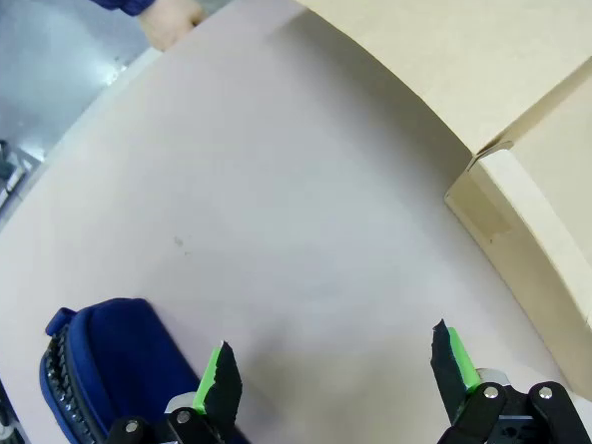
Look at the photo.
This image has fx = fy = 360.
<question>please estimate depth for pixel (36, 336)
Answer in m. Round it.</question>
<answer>0.29 metres</answer>
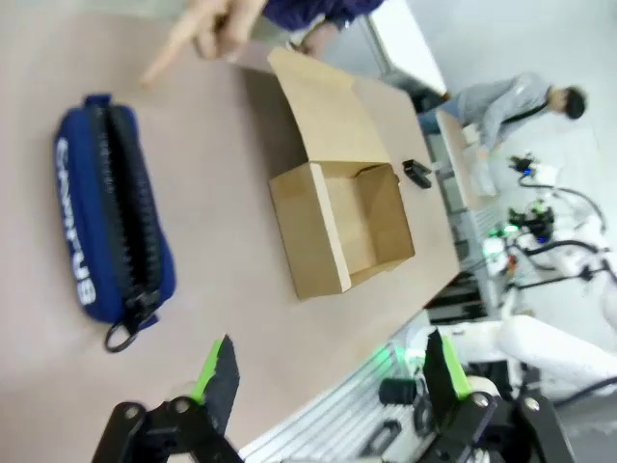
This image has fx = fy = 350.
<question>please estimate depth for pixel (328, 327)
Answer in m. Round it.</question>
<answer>0.55 metres</answer>
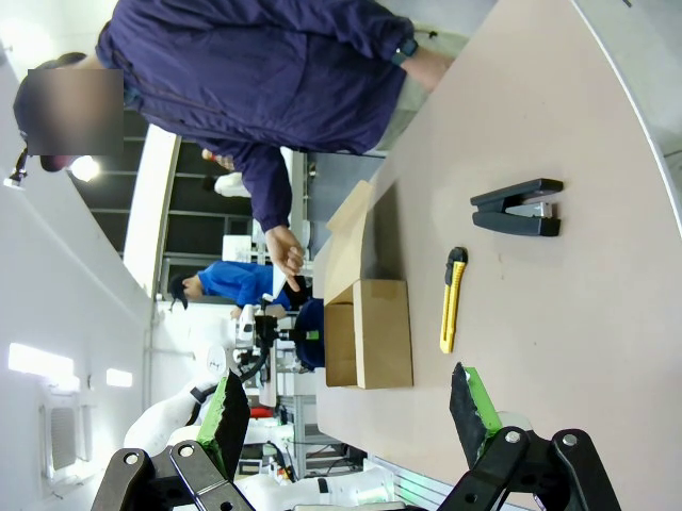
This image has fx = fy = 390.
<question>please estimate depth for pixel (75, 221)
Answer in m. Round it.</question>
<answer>2.84 metres</answer>
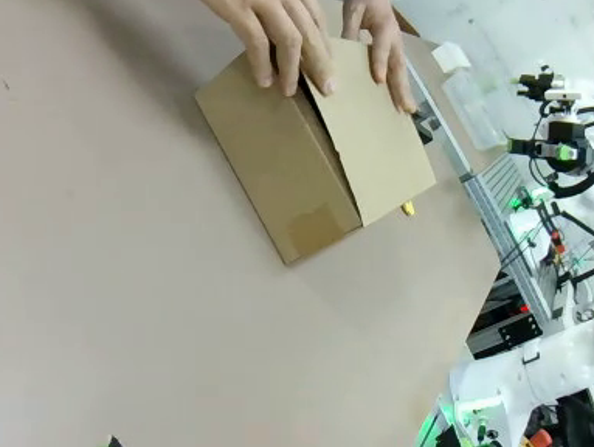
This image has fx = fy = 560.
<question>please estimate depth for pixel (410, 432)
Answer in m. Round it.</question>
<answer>0.54 metres</answer>
